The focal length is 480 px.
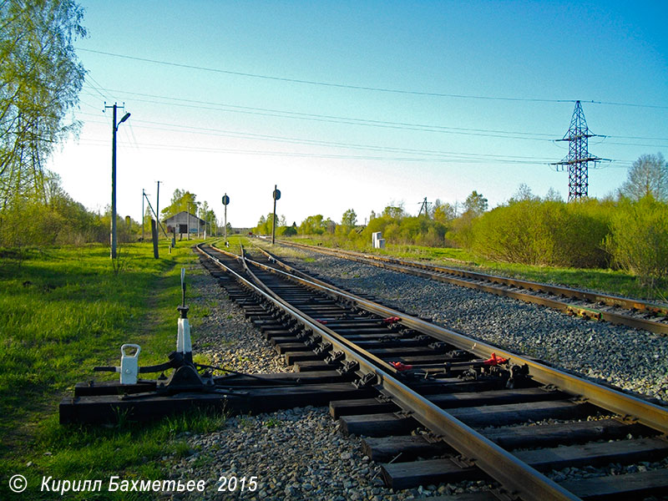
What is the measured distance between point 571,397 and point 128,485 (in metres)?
3.52

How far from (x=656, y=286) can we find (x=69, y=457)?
13406mm

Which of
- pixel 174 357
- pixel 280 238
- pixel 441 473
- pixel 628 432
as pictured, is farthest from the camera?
pixel 280 238

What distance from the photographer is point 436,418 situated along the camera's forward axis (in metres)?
3.37

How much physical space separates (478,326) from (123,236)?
43665mm

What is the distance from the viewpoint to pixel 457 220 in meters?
42.8

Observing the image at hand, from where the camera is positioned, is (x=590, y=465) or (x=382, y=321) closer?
(x=590, y=465)

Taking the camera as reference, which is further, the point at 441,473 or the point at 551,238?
the point at 551,238

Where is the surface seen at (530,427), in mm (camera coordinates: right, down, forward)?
(1442, 1295, 3488)

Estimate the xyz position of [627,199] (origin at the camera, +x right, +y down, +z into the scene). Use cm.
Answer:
(953, -164, 1544)

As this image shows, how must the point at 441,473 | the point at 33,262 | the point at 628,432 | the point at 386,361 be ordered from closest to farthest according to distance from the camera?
the point at 441,473 → the point at 628,432 → the point at 386,361 → the point at 33,262

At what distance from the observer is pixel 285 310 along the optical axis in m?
7.85

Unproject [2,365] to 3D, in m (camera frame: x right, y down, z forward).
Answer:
(-3.63, 1.26, 5.21)

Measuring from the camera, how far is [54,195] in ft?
83.4

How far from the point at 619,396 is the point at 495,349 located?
61.1 inches

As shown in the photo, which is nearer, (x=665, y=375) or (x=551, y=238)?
(x=665, y=375)

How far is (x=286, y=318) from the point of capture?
7.62m

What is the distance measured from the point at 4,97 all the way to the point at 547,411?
54.3ft

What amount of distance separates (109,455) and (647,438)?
12.1 ft

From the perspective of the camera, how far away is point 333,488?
2848 millimetres

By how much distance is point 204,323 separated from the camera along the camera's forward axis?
8141 mm

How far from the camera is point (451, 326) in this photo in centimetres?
784

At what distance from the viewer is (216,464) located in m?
3.19
